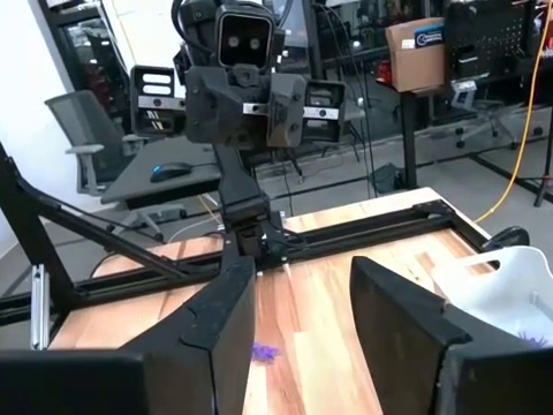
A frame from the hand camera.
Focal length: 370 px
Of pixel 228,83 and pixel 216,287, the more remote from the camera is pixel 228,83.
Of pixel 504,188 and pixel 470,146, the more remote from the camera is pixel 470,146.
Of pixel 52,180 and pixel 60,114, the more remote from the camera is pixel 52,180.
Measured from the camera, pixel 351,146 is 3.7m away.
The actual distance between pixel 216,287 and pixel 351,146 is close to 3.7m.
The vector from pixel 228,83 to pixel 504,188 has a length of 2.7m.
